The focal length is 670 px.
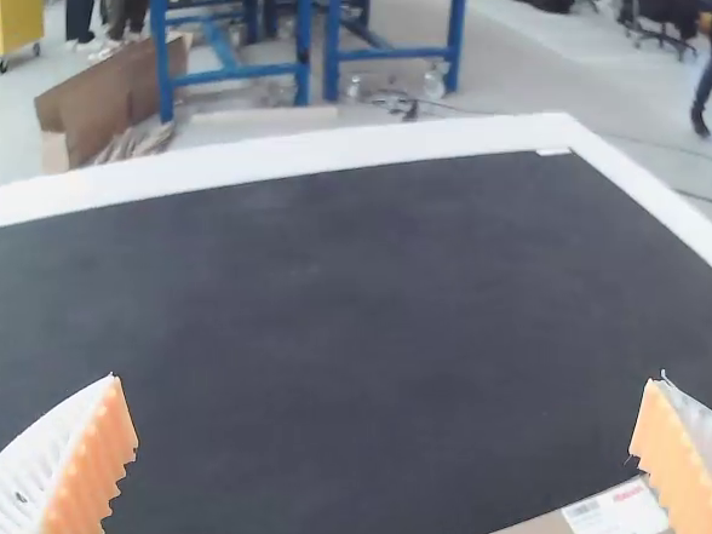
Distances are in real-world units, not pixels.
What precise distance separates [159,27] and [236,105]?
1.956ft

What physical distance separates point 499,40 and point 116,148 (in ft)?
9.47

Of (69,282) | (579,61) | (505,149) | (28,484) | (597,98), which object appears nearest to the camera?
(28,484)

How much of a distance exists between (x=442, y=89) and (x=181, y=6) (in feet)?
7.27

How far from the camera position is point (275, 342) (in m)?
0.65

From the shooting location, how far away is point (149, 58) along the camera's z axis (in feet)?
10.26

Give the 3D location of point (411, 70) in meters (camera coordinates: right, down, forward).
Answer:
(0.307, -1.129, 3.691)

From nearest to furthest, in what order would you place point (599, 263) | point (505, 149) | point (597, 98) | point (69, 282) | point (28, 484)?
1. point (28, 484)
2. point (69, 282)
3. point (599, 263)
4. point (505, 149)
5. point (597, 98)

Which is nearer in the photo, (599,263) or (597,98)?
(599,263)

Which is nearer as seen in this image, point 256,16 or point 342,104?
point 342,104

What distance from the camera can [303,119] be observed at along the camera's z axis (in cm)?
303.3

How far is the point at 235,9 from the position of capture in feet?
14.17

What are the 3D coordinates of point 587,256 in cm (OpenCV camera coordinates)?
(28.9, -1.5, 79.6)

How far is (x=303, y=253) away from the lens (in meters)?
0.78

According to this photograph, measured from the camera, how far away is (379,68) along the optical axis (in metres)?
3.69

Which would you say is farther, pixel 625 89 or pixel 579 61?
pixel 579 61

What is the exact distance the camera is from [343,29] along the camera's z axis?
397.7 centimetres

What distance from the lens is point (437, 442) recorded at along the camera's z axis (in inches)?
21.43

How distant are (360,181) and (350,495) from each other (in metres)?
0.53

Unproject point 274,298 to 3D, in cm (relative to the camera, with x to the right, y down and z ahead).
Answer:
(-8.6, 3.3, 70.3)

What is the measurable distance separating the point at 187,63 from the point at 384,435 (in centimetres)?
329.6

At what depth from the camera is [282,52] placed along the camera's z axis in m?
4.02

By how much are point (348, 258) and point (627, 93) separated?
11.971 feet
